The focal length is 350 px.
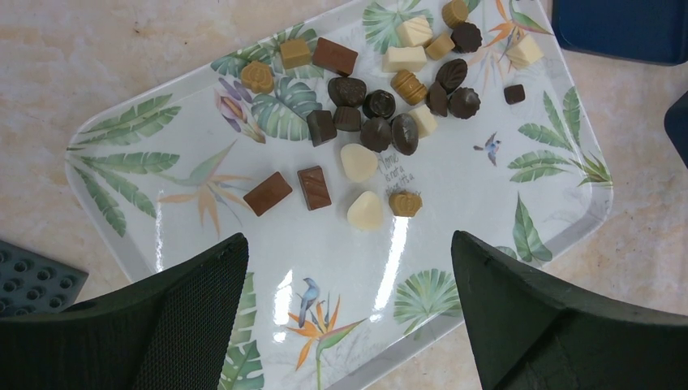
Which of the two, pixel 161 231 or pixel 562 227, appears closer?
pixel 161 231

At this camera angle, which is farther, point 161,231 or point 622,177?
point 622,177

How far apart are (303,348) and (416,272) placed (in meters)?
0.13

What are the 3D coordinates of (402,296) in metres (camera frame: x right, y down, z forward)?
(0.051, 0.097, 0.333)

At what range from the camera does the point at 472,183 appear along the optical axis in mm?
346

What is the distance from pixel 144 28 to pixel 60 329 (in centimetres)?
30.5

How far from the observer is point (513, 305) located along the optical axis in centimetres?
9.3

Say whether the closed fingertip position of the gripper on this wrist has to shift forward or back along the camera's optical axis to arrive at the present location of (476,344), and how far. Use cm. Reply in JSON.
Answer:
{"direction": "back", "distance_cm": 3.0}

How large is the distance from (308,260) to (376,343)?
10.4 cm

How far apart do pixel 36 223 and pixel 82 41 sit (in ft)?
0.48

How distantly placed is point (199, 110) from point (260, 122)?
50 mm

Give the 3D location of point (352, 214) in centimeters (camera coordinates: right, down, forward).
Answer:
(0.2, 1.7, 30.1)

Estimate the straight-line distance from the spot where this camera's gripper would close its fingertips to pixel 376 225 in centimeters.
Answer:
15.8

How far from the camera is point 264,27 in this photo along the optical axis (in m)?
0.30

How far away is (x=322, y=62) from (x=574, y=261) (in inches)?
13.46

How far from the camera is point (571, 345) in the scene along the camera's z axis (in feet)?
0.23

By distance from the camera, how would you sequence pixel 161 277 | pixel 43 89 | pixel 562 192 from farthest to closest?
1. pixel 562 192
2. pixel 43 89
3. pixel 161 277

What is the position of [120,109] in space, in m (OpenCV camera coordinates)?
(-0.175, -0.065, 0.265)

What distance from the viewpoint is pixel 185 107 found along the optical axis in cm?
28.8

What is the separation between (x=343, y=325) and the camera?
0.32 m

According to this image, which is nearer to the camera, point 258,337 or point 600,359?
point 600,359

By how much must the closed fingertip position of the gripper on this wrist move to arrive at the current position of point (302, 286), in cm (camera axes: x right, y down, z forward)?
(-4.2, 6.2, 16.2)

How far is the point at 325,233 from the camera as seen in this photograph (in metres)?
0.31

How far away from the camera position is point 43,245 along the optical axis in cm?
27.1

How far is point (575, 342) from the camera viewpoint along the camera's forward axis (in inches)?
2.65

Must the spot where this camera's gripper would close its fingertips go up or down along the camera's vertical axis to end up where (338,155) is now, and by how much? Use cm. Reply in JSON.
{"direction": "up", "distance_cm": 5.5}

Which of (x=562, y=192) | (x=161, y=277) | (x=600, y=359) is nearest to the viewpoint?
(x=600, y=359)
